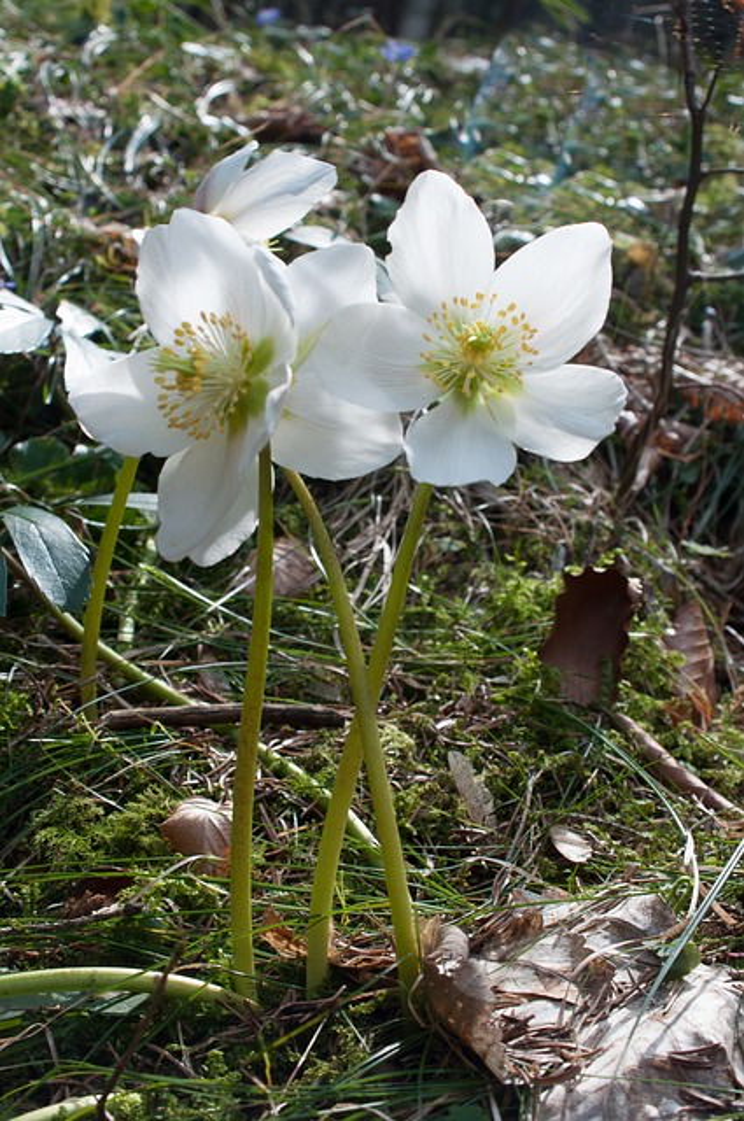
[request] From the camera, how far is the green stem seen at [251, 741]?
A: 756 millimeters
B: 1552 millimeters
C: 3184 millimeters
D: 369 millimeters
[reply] D
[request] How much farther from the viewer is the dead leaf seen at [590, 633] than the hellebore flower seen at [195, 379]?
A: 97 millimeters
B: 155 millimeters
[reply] B
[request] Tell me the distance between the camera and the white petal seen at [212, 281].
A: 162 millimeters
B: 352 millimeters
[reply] B
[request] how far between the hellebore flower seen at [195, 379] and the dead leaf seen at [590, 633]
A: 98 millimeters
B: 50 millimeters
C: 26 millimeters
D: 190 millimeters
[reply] D
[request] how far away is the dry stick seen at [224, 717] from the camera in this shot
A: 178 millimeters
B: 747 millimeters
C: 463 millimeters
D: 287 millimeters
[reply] C
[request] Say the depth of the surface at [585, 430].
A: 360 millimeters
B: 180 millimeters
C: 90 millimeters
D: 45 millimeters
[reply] A
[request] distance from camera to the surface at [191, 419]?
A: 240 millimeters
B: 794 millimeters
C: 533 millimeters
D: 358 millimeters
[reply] D
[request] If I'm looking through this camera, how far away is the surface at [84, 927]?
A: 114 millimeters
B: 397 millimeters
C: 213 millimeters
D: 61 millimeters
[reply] B
